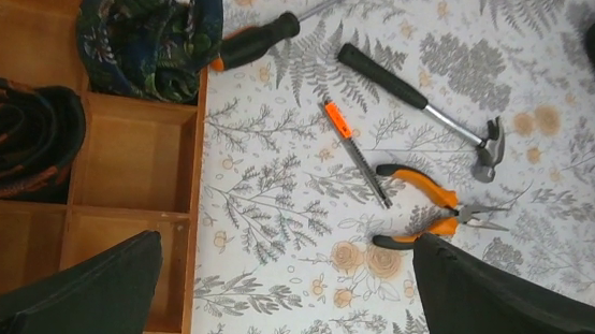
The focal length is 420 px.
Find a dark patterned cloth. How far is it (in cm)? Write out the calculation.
Location: (146, 43)
Endpoints: (77, 43), (220, 43)
Apparent size = 220 - 77 = 143 px
Actual size ~ 10.1 cm
Depth = focal length * actual size / apparent size = 420 * 10.1 / 143 = 29.7 cm
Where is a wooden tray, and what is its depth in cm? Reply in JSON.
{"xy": [134, 185], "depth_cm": 34.5}
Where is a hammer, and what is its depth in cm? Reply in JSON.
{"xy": [490, 147], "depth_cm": 45.2}
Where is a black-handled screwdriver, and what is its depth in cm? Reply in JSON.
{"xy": [248, 43], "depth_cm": 36.9}
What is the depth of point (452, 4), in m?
0.490
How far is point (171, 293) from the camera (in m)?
0.336
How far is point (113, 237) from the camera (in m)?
0.333
